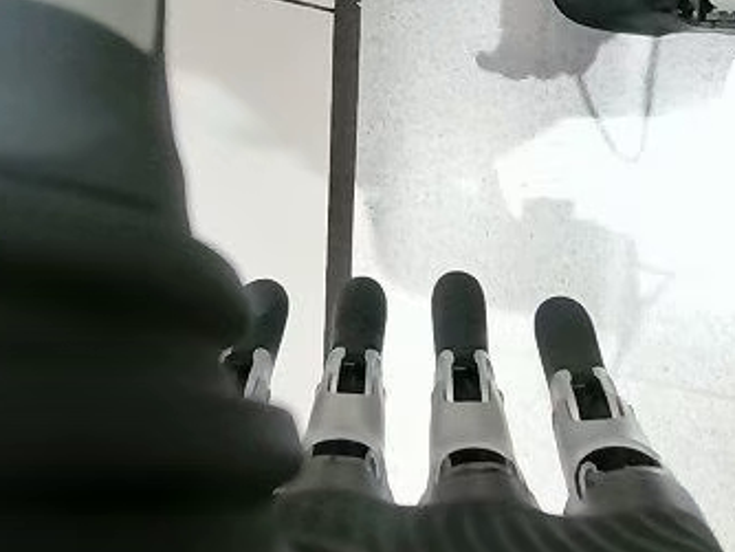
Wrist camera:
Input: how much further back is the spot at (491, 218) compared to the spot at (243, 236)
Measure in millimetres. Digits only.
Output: 143
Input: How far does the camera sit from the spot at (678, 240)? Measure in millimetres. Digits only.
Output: 564
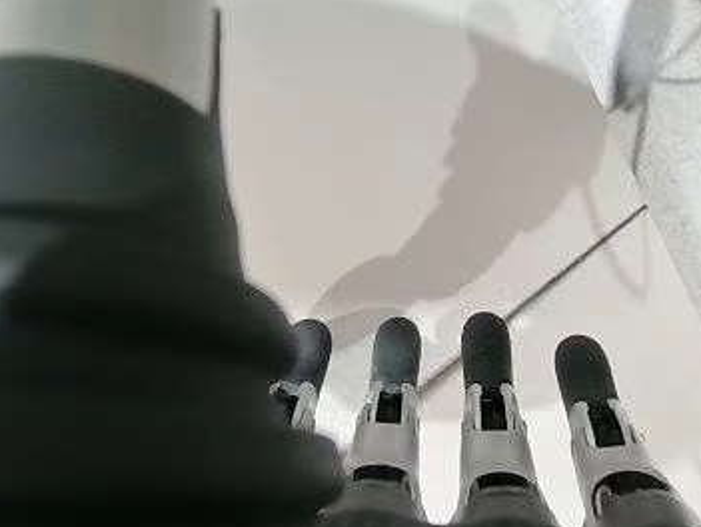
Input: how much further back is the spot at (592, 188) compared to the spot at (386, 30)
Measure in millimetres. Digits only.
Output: 135
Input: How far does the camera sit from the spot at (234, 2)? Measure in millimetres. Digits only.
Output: 201
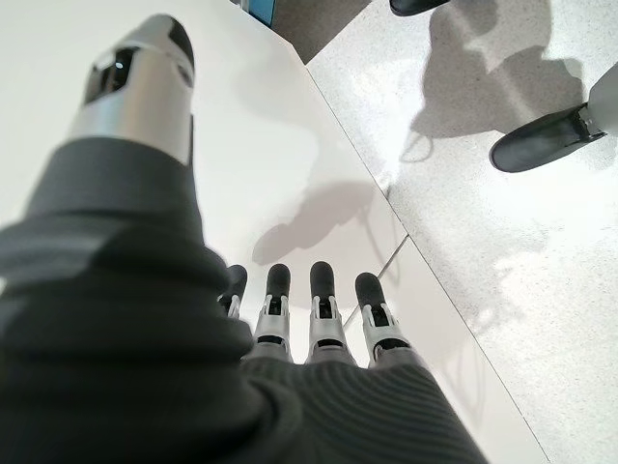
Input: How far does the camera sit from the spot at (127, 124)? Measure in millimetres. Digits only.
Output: 61
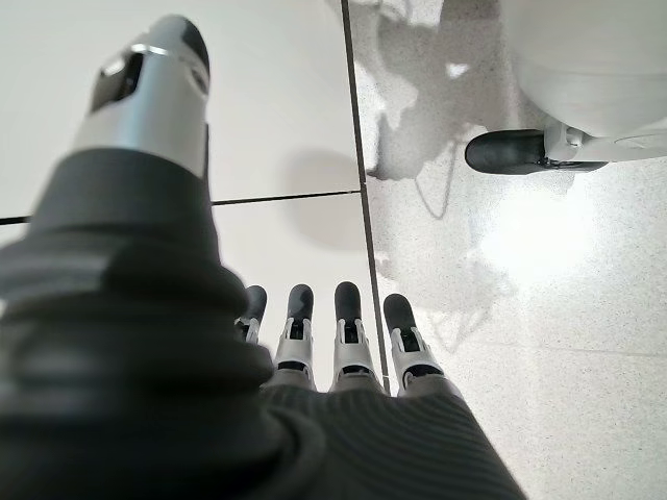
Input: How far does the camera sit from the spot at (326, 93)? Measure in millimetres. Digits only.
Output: 464
